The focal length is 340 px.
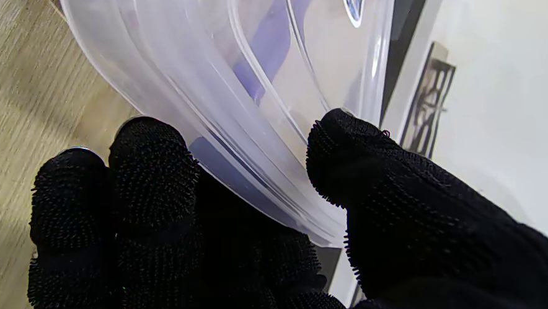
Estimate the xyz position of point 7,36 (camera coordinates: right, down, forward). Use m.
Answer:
(-0.098, -0.043, 0.123)

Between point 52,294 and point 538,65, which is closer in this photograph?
point 52,294

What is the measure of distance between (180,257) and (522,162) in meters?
0.475

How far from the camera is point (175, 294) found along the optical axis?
3.16 inches

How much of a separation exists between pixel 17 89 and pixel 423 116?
48.8cm

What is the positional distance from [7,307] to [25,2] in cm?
13.0

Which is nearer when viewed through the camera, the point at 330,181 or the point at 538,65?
the point at 330,181

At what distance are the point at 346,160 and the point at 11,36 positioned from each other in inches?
5.12

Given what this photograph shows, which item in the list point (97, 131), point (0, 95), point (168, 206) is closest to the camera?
point (168, 206)

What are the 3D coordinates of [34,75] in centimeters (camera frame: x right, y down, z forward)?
(-9.6, -3.2, 13.4)

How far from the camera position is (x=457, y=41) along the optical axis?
1.709ft

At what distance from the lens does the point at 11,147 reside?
13.3 centimetres

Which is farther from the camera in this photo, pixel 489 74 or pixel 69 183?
pixel 489 74

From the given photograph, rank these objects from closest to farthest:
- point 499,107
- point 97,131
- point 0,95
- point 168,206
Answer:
point 168,206 < point 0,95 < point 97,131 < point 499,107

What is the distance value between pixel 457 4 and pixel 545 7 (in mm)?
113

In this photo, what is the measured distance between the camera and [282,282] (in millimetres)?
117

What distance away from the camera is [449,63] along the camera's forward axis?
1.676ft

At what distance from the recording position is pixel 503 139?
442 millimetres

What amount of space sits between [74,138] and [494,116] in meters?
0.493

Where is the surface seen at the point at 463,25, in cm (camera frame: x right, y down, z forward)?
(28.9, -19.6, 52.7)

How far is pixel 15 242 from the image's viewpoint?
5.61 inches

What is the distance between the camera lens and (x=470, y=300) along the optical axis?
5.4 centimetres

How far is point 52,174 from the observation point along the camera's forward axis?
3.32 inches
